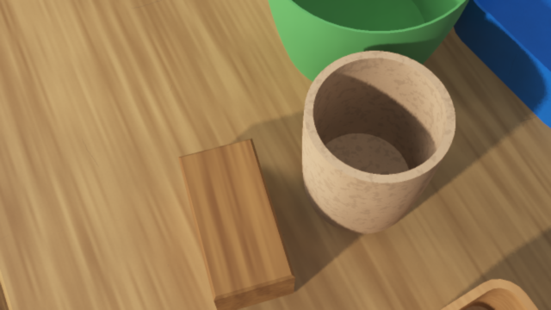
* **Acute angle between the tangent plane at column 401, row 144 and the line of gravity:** 4°
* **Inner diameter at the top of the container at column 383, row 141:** 0.053 m
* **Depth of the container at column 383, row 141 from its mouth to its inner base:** 0.063 m
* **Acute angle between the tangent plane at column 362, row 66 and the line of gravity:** 0°
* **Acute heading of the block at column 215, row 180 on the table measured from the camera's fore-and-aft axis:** 16°
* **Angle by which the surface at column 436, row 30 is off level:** 86°
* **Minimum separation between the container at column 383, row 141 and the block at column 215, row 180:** 0.018 m
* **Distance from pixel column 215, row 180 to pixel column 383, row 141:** 0.090 m
